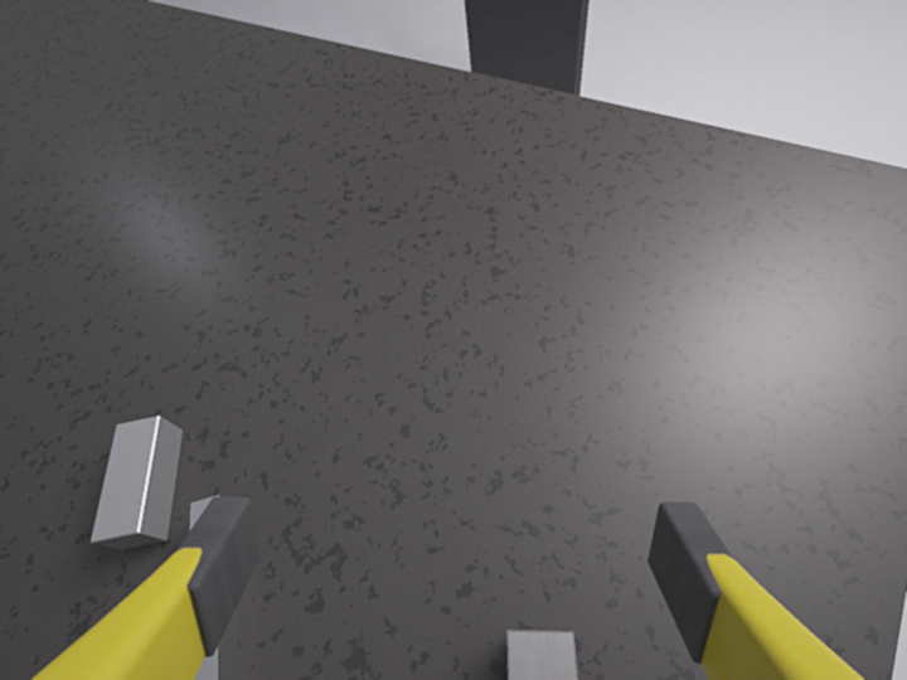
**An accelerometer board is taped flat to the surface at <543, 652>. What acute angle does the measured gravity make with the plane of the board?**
~90°

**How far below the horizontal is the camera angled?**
~58°

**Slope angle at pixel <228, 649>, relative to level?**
~90°

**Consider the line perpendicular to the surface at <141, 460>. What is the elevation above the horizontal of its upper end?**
~90°

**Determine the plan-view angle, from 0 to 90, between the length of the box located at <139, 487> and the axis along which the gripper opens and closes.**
~80°

